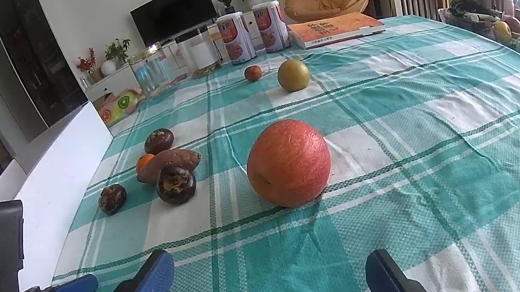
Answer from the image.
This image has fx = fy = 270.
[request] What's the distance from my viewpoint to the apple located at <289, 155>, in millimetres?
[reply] 191 millimetres
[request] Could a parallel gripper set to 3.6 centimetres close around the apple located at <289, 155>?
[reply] no
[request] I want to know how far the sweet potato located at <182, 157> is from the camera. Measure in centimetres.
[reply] 28.8 centimetres
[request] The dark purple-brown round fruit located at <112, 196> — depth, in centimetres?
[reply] 29.4 centimetres
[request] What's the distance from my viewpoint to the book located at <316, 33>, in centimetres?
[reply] 54.0 centimetres
